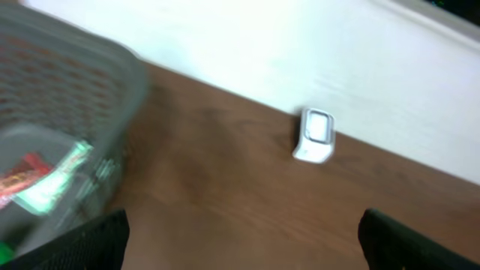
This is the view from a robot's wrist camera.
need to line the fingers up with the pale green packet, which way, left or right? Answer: To line up with the pale green packet, the gripper must shift left.
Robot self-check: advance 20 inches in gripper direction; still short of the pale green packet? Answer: no
